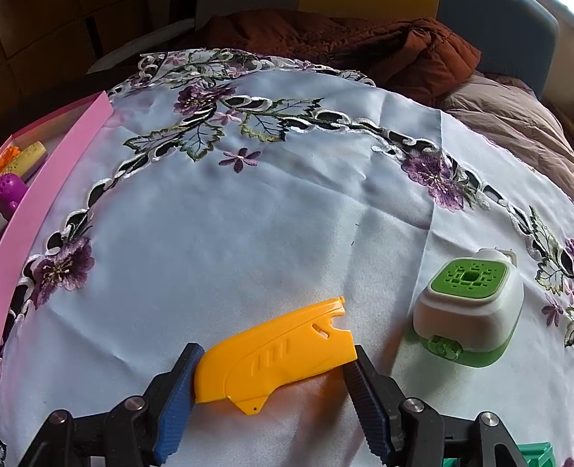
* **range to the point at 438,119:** 0.253 m
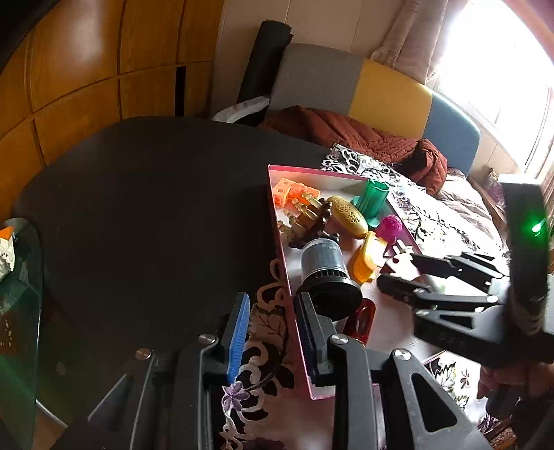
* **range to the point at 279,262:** 0.206 m
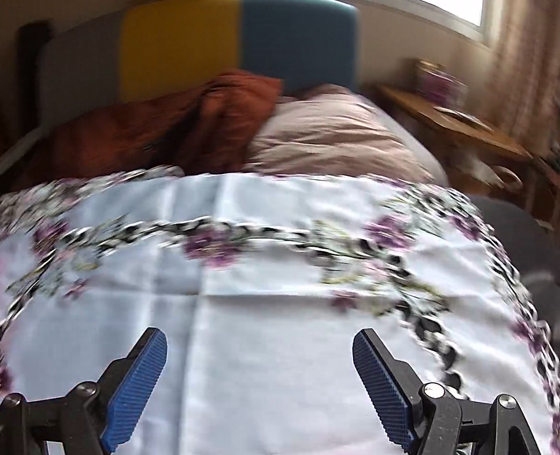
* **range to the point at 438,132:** 0.709 m
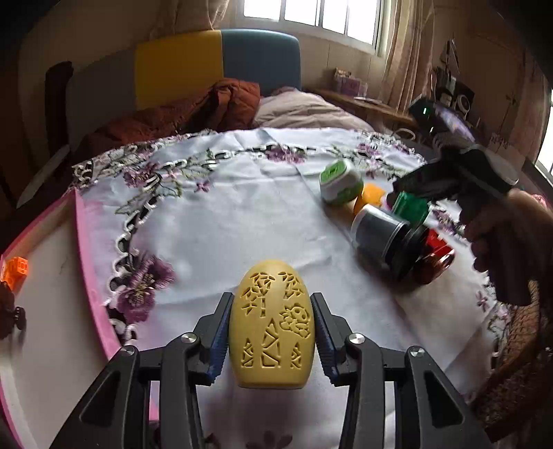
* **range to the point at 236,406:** 0.097 m
